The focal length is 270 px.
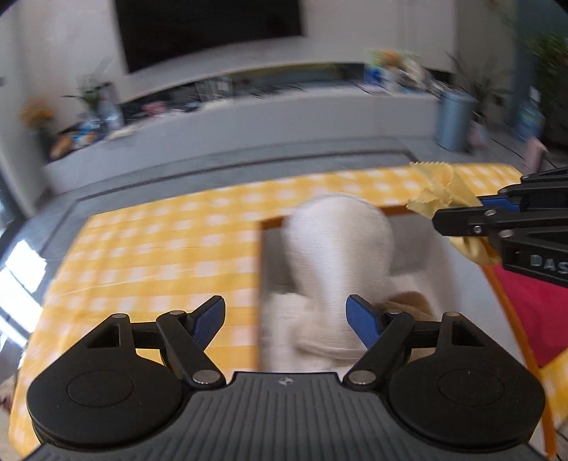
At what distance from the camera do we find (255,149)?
5.464ft

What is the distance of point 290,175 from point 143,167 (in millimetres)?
1139

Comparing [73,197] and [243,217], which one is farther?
[73,197]

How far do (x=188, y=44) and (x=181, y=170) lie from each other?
33.93 inches

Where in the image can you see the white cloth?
(339, 255)

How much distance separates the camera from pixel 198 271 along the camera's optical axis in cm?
37.8

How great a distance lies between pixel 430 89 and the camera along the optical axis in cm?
153.4

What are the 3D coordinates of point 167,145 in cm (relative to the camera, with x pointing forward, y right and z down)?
(162.8, -80.8, -62.6)

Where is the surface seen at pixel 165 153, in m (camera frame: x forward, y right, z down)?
(1.664, -0.835, -0.587)

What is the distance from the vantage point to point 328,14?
1281mm

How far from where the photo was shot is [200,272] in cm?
37.8

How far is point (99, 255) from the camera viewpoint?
429 mm

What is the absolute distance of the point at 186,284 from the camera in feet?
1.190

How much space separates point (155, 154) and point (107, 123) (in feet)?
1.769

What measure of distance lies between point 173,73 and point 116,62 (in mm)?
499

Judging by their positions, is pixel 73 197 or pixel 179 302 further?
pixel 73 197

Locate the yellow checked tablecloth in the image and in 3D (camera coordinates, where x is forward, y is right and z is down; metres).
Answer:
(160,255), at (0.411, -0.209, 0.032)

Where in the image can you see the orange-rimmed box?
(506,301)

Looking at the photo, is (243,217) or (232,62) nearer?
(243,217)

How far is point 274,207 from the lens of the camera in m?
0.476
